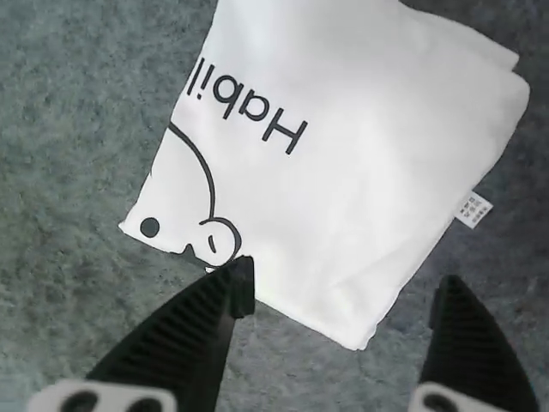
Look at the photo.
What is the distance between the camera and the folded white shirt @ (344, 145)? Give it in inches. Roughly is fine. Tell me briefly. The camera is separated from the folded white shirt @ (344, 145) by 8 in.
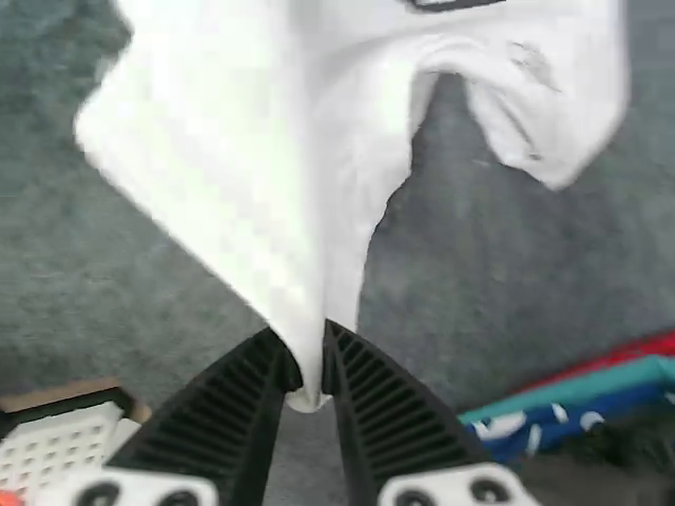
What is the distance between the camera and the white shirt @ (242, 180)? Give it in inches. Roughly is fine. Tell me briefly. The camera is separated from the white shirt @ (242, 180) by 6 in.
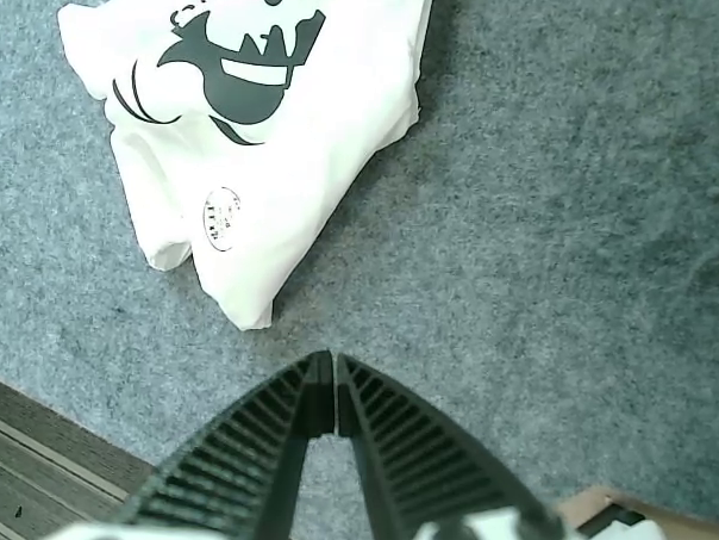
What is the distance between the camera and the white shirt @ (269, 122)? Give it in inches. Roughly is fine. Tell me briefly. The camera is separated from the white shirt @ (269, 122) by 8 in.
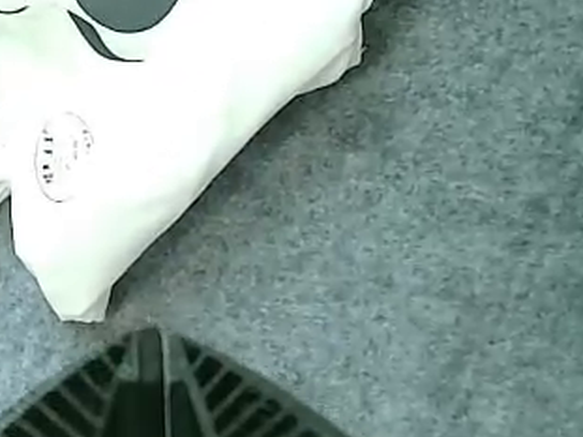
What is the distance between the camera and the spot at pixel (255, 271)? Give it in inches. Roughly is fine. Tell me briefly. The camera is separated from the spot at pixel (255, 271) by 10 in.
